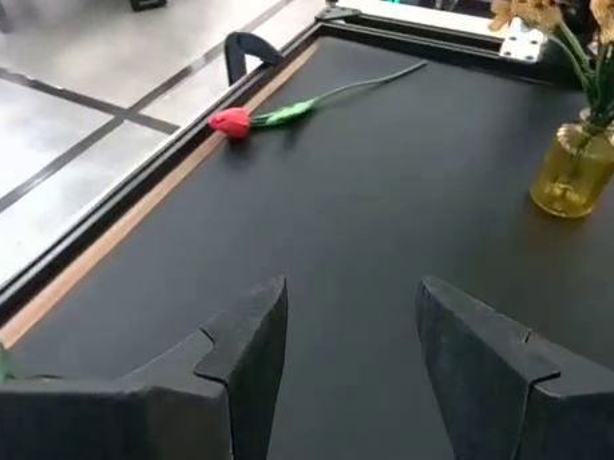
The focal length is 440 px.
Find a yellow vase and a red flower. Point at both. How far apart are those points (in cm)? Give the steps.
Yellow vase: at (586, 151), depth ≈ 37.8 cm
Red flower: at (229, 121), depth ≈ 49.9 cm
Difference across the image ≈ 34.2 cm
Depth difference = 49.9 - 37.8 = 12.1 cm
Straight-line distance = sqrt(difference across the image^2 + depth difference^2) = sqrt(34.2^2 + 12.1^2) = 36.3 cm
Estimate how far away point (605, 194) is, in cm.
44.5
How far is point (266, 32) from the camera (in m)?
2.77
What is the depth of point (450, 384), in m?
0.09
